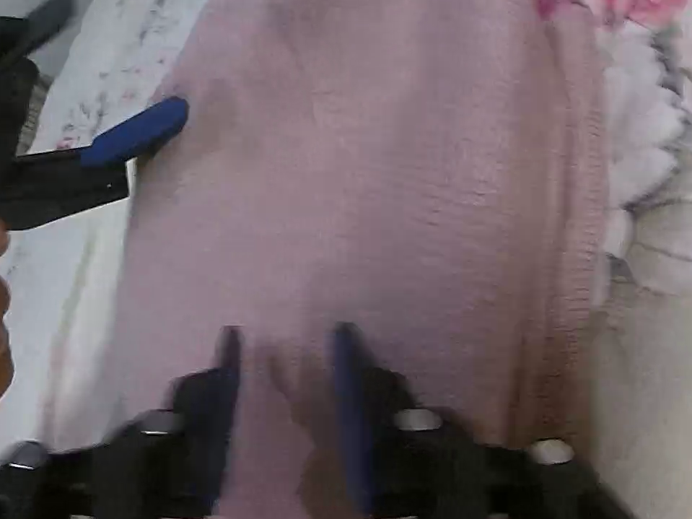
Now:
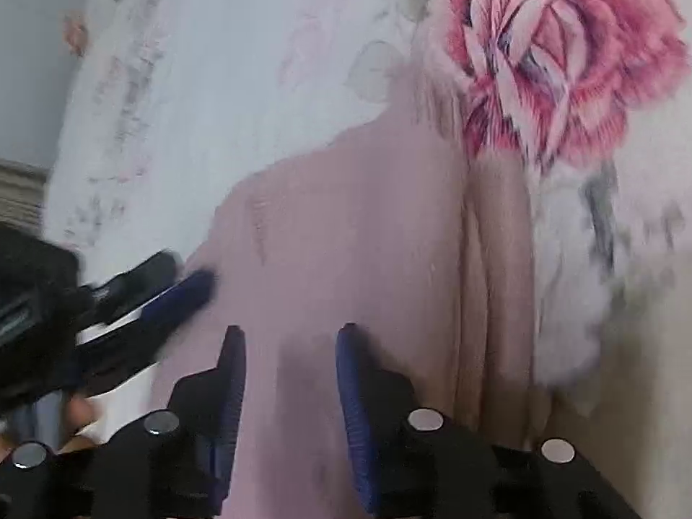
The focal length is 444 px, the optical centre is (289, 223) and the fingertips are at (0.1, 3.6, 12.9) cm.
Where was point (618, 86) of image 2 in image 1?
out of view
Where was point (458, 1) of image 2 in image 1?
out of view
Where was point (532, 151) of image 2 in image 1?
[599, 16]
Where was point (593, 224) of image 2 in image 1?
[661, 63]
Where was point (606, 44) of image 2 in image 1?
out of view
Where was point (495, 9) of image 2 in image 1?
out of view
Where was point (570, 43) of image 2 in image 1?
out of view
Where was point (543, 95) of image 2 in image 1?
out of view
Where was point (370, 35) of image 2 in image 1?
out of view
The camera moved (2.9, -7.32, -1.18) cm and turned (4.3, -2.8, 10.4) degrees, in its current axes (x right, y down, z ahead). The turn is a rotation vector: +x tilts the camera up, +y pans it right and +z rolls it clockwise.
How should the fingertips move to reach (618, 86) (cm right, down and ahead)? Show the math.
Match in image 1: out of view, so can't triangulate
Estimated depth ≈ 11.5 cm
Right of the camera ≈ 11.2 cm
Down from the camera ≈ -4.7 cm
Offset = (right, down, depth) - fingertips = (11.2, -4.7, 11.5) - (0.1, 3.6, 12.9) = (11.1, -8.3, -1.4) cm
Between the fingers? no
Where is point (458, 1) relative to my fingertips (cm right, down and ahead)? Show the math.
Match in image 1: out of view, so can't triangulate
Estimated depth ≈ 18.2 cm
Right of the camera ≈ 8.1 cm
Down from the camera ≈ -10.6 cm
Offset = (right, down, depth) - fingertips = (8.1, -10.6, 18.2) - (0.1, 3.6, 12.9) = (8.0, -14.2, 5.3) cm
Between the fingers? no
